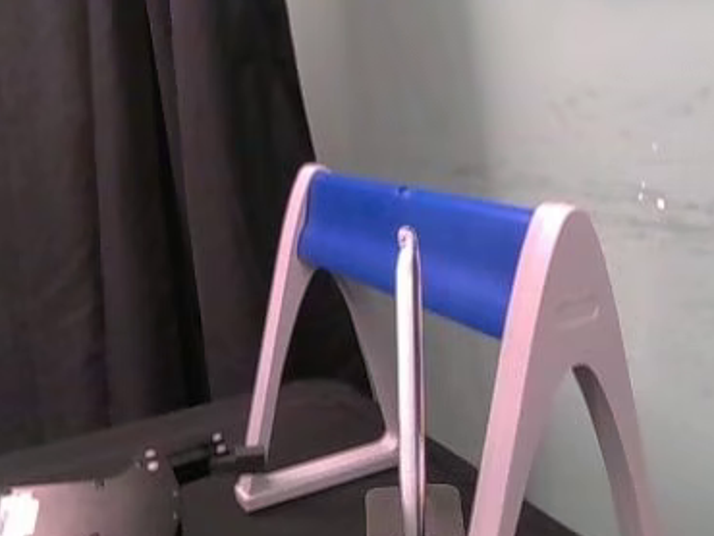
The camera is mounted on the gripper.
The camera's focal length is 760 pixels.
Of point 217,382 and point 695,309, the one in front from the camera's view is point 695,309.
Of point 300,367 and point 253,367, the one in front from the camera's view is point 253,367.
Of point 406,76 and point 383,214, the one in front from the camera's view is point 383,214.
